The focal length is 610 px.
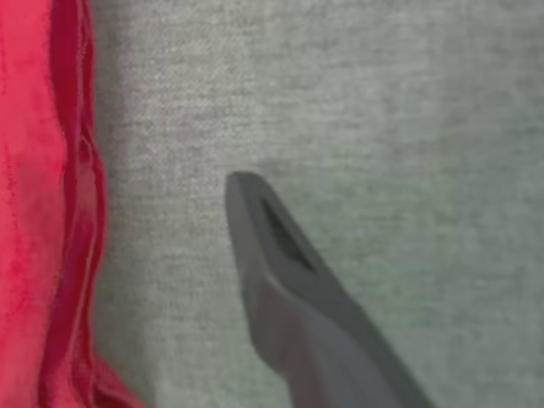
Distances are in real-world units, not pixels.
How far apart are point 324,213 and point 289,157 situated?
0.01 m

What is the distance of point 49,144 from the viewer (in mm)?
110

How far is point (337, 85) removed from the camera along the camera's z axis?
0.371ft

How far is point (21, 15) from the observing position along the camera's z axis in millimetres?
108

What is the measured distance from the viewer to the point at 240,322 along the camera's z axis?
0.12 meters

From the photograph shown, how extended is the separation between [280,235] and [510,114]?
4.4 cm

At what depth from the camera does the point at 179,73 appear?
0.12 meters

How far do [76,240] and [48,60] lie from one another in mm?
36

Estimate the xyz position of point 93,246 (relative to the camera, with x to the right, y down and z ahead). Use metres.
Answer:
(-0.035, 0.009, 0.118)

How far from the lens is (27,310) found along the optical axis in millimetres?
114

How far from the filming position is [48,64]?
4.27 inches

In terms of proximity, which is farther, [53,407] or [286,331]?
[53,407]

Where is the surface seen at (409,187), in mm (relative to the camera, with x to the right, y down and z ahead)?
(23, -3, 116)

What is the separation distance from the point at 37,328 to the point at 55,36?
5.8 centimetres

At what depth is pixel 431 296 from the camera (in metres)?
0.12

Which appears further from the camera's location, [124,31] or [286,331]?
[124,31]

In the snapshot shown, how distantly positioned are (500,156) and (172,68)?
58 millimetres

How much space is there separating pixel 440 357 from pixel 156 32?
0.08m

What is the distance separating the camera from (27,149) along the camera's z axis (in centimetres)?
10.9

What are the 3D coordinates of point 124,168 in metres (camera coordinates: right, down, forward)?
(-0.030, -0.007, 0.121)

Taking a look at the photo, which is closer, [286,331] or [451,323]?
[286,331]
